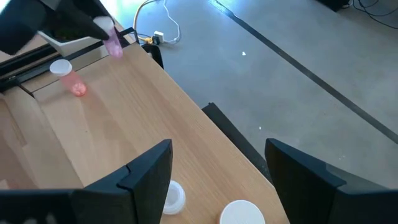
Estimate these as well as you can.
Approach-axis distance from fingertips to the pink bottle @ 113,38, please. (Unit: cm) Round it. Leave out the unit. 25
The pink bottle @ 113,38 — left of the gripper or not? Yes.
